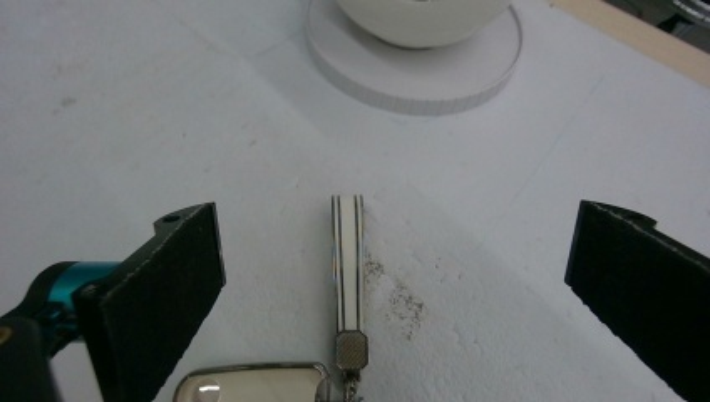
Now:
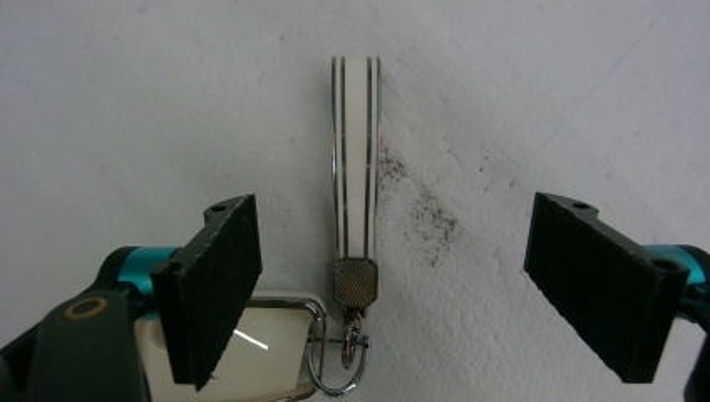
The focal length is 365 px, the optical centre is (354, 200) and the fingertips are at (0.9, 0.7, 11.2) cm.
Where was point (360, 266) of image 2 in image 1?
[354, 337]
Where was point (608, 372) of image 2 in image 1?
out of view
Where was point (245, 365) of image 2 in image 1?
out of view
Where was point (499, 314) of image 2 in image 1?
[464, 376]
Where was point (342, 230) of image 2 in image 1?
[340, 309]
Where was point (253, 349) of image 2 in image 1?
out of view
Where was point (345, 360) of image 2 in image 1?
out of view
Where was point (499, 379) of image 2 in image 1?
out of view
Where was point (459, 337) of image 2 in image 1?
[435, 397]
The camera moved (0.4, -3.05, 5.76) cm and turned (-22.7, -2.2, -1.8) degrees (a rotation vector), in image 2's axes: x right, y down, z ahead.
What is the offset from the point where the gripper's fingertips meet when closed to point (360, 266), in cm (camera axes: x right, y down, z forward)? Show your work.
Same point in image 1: (354, 337)
Lens distortion: small
With the camera's turn undone = (354, 337) rotated by (22.7, 2.2, 1.8) degrees = (366, 187)
Shift in y = 187 − 266 = -79 px
Pixels from centre = 187 − 200 = -13 px
Depth = (focal length × move down − pixels from centre × move ahead) / shift = (365 × (-3.05) − (-13) × 5.76) / (-79) = (-1113.25 − (-74.88)) / (-79) = -1038.37 / (-79) = 13.1 cm
Right of the camera = (x − centre x) × depth / focal length = (360 − 354) × 13.1 / 365 = 0.2 cm
Down from the camera = (y − centre y) × depth / focal length = (266 − 200) × 13.1 / 365 = 2.4 cm
From the fingertips = (right, down, depth) − fingertips = (0.2, 2.4, 13.1) − (0.9, 0.7, 11.2) = (-0.7, 1.7, 1.9) cm
Would the fingertips close on that exact spot? no
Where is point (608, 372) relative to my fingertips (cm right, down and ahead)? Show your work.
Same point in image 1: out of view, so can't triangulate
Estimated depth ≈ 13.9 cm
Right of the camera = (x − centre x) × depth / focal length = (608 − 354) × 13.9 / 365 = 9.7 cm
Down from the camera = (y − centre y) × depth / focal length = (372 − 200) × 13.9 / 365 = 6.6 cm
From the fingertips = (right, down, depth) − fingertips = (9.7, 6.6, 13.9) − (0.9, 0.7, 11.2) = (8.8, 5.9, 2.7) cm
Would the fingertips close on that exact spot? no
